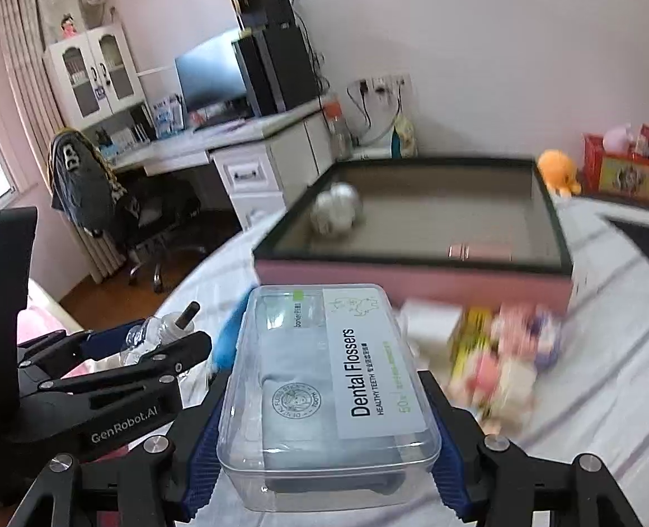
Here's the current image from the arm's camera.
Q: distance between point (531, 103) and point (451, 191)?
(a) 24.0 cm (b) 105.0 cm (c) 50.2 cm (d) 219.7 cm
Answer: (b) 105.0 cm
Is point (531, 103) more remote from the camera than point (440, 245)?
(a) Yes (b) No
Answer: (a) Yes
Which is at less depth: point (333, 348) or point (418, 103)?
(a) point (333, 348) (b) point (418, 103)
Answer: (a) point (333, 348)
If I'm looking through this camera, how far away is point (451, 191)?
(a) 44.1 cm (b) 61.7 cm (c) 121.1 cm (d) 86.4 cm
Answer: (a) 44.1 cm
